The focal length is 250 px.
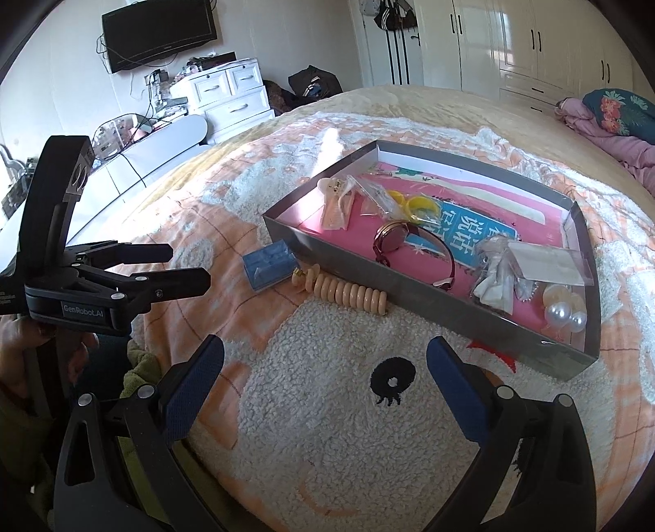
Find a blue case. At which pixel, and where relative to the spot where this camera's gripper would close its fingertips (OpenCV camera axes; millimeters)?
(267, 264), offset (-47, -41, 70)

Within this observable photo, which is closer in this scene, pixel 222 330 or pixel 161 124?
pixel 222 330

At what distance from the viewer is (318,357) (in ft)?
0.538

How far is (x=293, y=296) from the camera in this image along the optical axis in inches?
8.05

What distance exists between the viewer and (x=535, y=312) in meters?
0.148

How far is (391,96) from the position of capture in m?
0.874

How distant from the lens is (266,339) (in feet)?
0.587

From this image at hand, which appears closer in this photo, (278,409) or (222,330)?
(278,409)

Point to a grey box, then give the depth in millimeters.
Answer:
[430, 295], 150 millimeters

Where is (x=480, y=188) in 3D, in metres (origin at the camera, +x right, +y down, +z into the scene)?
(0.200, -0.104, 0.268)

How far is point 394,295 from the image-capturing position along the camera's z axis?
0.177 m

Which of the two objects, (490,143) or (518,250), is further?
(490,143)

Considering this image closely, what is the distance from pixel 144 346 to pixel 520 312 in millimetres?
337

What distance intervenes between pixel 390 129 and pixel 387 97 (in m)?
0.560

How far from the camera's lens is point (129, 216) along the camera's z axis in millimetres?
402

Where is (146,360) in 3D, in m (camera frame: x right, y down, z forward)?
(-0.154, 0.078, 0.166)

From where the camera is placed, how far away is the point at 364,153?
32.3 centimetres

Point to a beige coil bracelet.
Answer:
(347, 290)

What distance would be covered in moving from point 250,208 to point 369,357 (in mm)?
246

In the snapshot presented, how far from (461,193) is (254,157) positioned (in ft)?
1.273

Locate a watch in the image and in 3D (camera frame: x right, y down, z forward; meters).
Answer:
(391, 239), at (0.057, -0.025, 0.209)

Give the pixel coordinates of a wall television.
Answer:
[159, 32]
